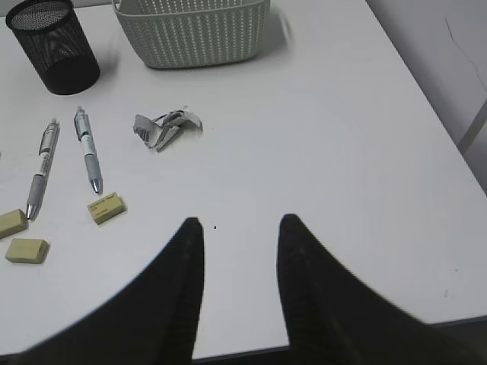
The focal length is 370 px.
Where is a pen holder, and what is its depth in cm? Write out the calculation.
Location: (46, 28)
Endpoints: (28, 56), (83, 33)
Span in pixels = √((83 - 28)² + (56 - 33)²) = 60 px
Real span ≈ 7.1 cm
Depth = focal length · real span / span in pixels = 370 · 7.1 / 60 = 43.8 cm
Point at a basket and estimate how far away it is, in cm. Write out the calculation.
Location: (171, 33)
Endpoints: (125, 34), (262, 34)
Span in pixels = 262 - 125 = 137 px
Real span ≈ 17.5 cm
Depth = focal length · real span / span in pixels = 370 · 17.5 / 137 = 47.3 cm
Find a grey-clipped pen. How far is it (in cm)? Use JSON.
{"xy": [81, 123], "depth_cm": 46.2}
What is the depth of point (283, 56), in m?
0.529
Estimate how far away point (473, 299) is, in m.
0.324
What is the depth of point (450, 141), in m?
0.427
